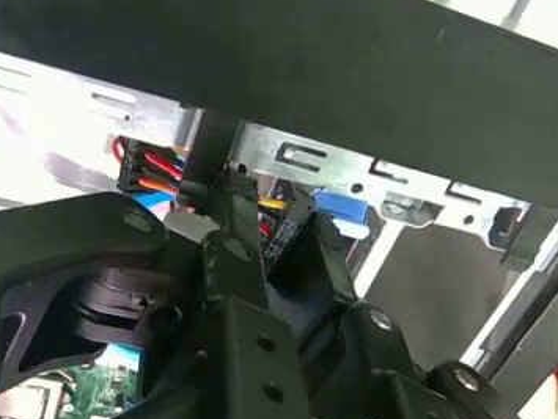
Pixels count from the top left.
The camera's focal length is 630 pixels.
Which of the two, the point at 255,320 or the point at 58,43, is further from the camera? -> the point at 58,43
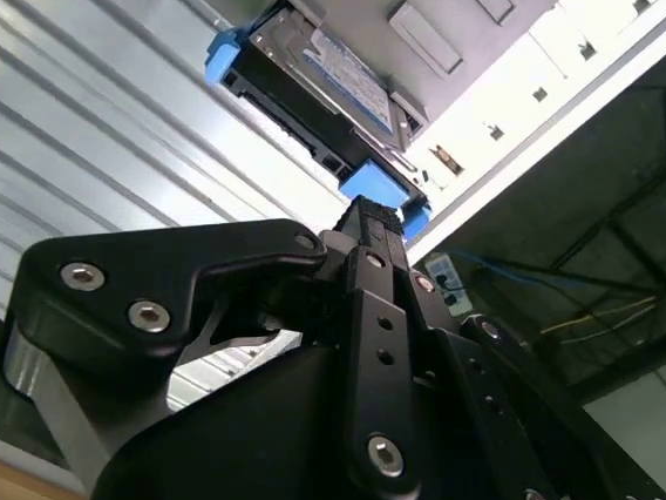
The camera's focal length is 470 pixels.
Which of the two, the point at 511,193 or the point at 456,362, is further from the camera? -> the point at 511,193
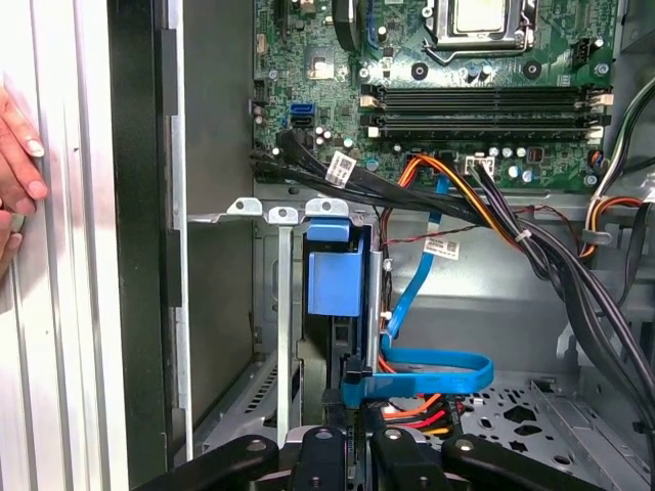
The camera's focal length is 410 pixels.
Which of the two, the point at 334,352 or the point at 508,113, is further from the camera? -> the point at 508,113
